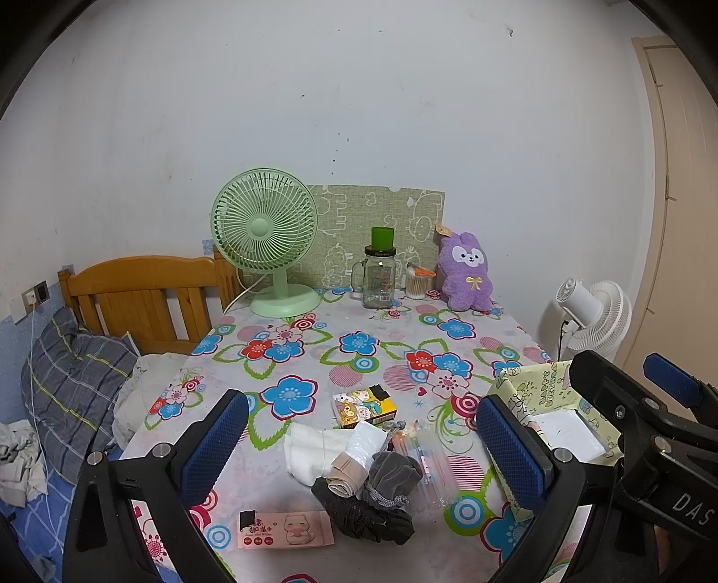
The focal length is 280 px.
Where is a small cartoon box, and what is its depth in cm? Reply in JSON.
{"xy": [364, 406], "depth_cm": 33.3}
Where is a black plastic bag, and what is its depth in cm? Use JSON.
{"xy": [364, 511], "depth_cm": 18.6}
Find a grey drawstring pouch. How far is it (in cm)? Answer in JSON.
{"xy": [389, 480], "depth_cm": 19.9}
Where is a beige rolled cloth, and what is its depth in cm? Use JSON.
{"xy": [342, 471], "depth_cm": 21.0}
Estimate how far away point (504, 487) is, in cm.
22.7
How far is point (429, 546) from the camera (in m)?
0.182
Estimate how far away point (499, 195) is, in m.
0.671
